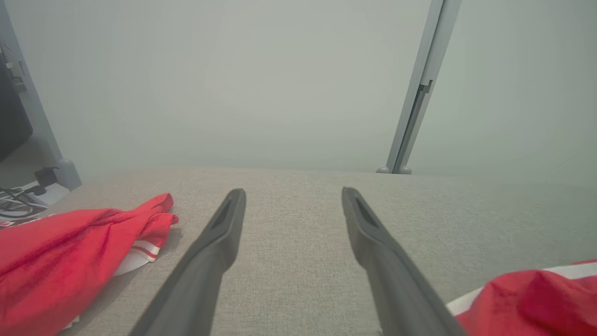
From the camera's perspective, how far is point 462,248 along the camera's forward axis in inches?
10.93

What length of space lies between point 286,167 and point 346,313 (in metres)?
0.558

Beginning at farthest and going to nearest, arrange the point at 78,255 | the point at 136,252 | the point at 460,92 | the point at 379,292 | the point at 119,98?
the point at 460,92 > the point at 119,98 > the point at 136,252 > the point at 78,255 > the point at 379,292

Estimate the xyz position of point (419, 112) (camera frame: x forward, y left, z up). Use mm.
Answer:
(696, -344, 158)

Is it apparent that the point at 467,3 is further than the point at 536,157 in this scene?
No

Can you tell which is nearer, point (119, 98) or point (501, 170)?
point (119, 98)

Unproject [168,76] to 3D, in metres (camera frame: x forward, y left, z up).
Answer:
(0.601, 0.324, 0.228)

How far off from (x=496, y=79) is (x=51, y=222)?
921mm

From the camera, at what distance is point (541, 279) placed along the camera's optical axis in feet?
0.591

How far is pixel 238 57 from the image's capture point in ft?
1.950

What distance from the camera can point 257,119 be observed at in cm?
66.8

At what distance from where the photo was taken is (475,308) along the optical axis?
0.620 ft

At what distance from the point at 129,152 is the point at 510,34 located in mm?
1063

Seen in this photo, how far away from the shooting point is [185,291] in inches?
2.32

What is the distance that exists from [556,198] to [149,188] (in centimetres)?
69.8

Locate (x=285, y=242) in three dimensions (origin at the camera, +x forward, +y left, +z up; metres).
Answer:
(0.271, 0.015, -0.085)

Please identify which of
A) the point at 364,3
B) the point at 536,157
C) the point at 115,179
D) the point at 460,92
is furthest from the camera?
the point at 536,157

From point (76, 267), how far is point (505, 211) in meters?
0.521

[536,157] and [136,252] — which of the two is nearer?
[136,252]

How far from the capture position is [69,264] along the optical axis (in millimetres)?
178

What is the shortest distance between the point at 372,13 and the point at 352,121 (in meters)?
0.259

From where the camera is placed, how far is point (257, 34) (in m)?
0.575

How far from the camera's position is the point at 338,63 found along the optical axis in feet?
2.018
